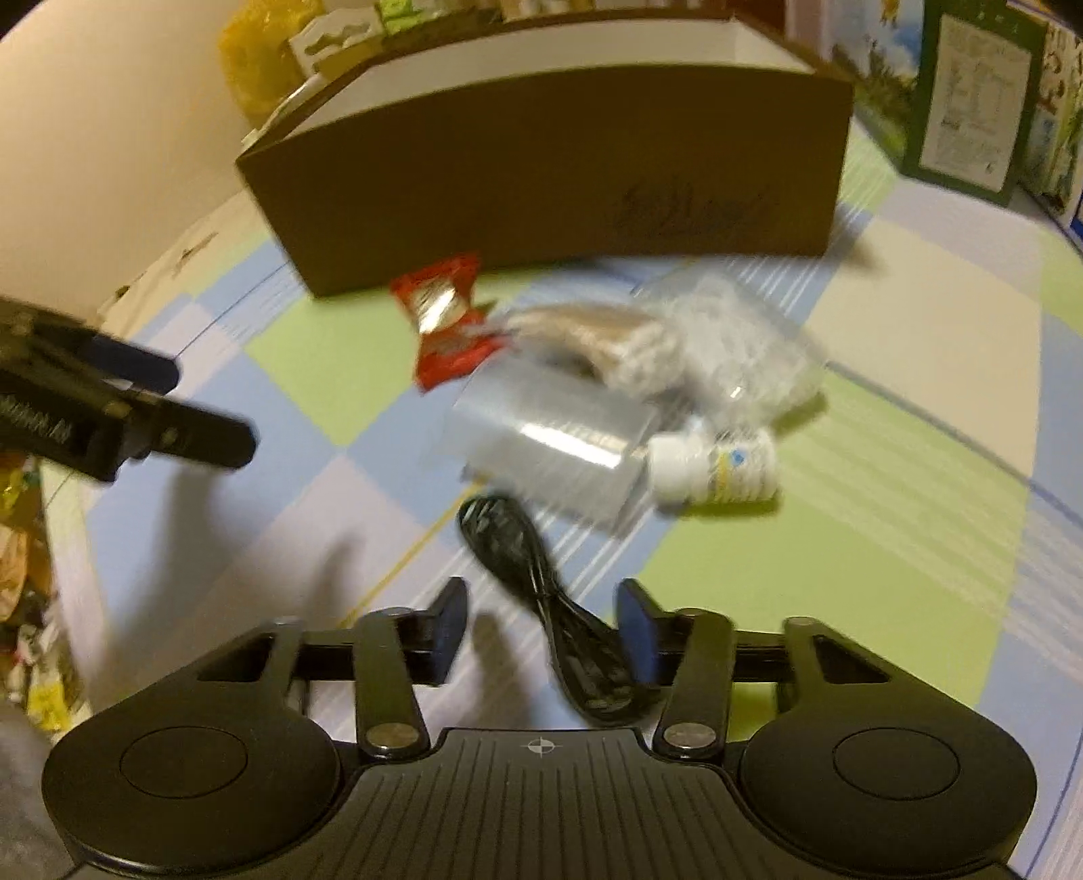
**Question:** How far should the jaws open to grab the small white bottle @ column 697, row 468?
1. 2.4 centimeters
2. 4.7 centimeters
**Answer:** 1.

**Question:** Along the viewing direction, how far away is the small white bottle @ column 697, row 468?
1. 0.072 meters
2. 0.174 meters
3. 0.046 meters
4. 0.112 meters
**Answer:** 2.

